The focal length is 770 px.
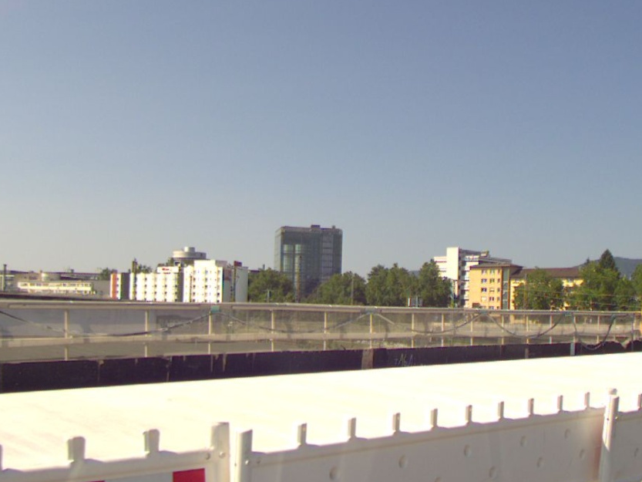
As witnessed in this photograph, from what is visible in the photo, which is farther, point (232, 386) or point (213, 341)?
point (213, 341)

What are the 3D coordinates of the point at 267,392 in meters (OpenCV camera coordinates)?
(-0.71, 1.93, 9.95)

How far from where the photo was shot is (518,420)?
27.7 feet

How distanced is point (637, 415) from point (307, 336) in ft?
19.4

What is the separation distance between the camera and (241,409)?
859 cm

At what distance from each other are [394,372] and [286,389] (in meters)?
3.10

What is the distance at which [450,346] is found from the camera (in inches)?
638

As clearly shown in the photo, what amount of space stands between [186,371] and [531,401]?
5152 mm

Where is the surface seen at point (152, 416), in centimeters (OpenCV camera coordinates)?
(-177, 178, 790)

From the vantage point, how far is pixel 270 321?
12923mm

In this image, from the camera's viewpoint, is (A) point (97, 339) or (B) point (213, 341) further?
(B) point (213, 341)

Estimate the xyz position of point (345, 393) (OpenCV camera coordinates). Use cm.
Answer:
(33, 197, 1014)

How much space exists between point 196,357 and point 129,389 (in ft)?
7.37

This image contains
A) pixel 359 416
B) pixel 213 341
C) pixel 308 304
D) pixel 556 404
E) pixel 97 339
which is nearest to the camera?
pixel 359 416

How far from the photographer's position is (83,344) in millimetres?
10619

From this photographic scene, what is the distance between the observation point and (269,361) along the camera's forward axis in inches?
506

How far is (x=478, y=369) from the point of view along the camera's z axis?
14029 mm

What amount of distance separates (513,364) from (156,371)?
7353 millimetres

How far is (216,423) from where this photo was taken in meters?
7.70

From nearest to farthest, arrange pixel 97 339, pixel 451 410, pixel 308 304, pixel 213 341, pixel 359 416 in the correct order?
pixel 359 416 → pixel 451 410 → pixel 97 339 → pixel 213 341 → pixel 308 304

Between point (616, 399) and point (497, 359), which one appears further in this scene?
point (497, 359)

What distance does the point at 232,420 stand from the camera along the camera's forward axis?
7.83m

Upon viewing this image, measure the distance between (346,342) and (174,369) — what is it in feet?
12.1
